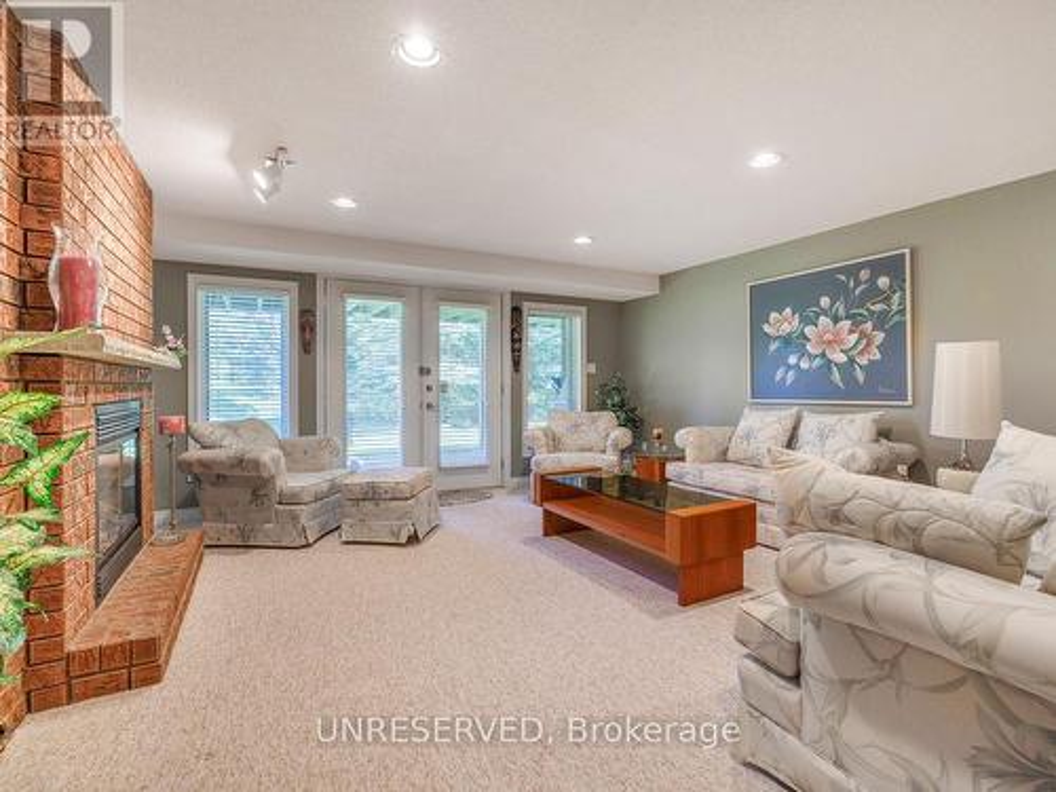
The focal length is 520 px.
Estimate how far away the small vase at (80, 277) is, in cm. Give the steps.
Edge pixels: (64, 227), (69, 330)
Actual size ≈ 35.2 cm
Apparent size = √((69 − 64)² + (330 − 227)²) = 103 px
Depth = focal length × actual size ÷ apparent size = 520 × 35.2 ÷ 103 = 177.7 cm
